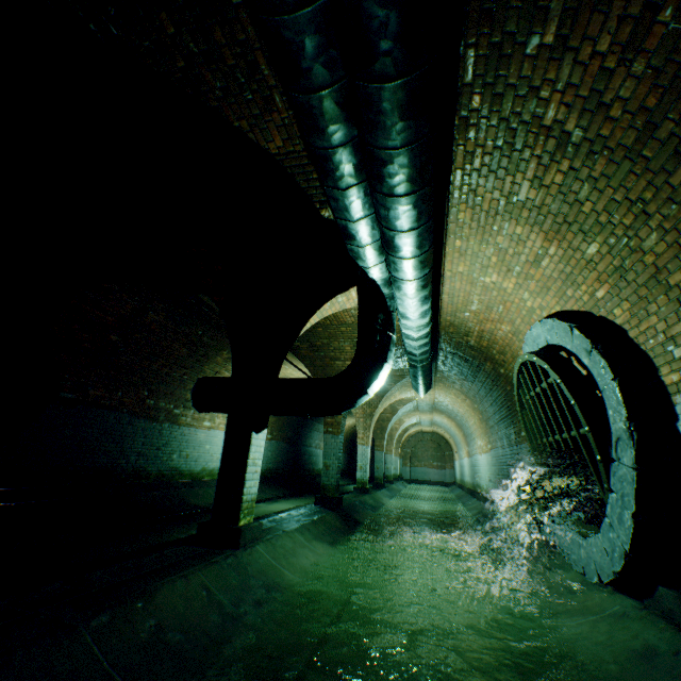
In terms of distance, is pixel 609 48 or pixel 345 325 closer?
pixel 609 48

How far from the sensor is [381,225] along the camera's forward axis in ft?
11.8

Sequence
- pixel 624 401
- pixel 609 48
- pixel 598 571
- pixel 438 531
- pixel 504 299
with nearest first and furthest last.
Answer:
pixel 609 48 → pixel 624 401 → pixel 598 571 → pixel 504 299 → pixel 438 531

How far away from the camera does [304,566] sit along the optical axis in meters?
4.68

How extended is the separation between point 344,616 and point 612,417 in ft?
11.8

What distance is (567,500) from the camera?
17.0ft

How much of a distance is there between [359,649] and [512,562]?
397 centimetres

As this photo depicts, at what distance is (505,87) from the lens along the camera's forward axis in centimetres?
295

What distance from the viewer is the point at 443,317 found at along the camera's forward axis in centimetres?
774

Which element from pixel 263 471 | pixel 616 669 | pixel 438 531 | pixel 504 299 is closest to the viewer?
pixel 616 669

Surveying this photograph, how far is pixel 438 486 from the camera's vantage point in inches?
1195

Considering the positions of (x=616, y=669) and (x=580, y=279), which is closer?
(x=616, y=669)

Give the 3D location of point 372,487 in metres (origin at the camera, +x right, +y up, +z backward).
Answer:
(1.64, -7.43, -17.17)

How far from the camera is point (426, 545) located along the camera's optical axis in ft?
24.6

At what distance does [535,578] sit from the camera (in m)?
4.88

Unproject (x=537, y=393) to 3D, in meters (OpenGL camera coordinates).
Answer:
(3.04, -0.81, -5.25)

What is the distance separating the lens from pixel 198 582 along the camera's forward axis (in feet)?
10.6

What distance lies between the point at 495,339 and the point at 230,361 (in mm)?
8154

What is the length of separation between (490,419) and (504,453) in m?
1.72

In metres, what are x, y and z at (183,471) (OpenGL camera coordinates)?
(-4.90, -4.10, -10.62)

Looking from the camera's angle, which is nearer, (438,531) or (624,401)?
(624,401)

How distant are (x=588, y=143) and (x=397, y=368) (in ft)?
29.8

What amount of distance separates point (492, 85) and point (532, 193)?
4.07 ft
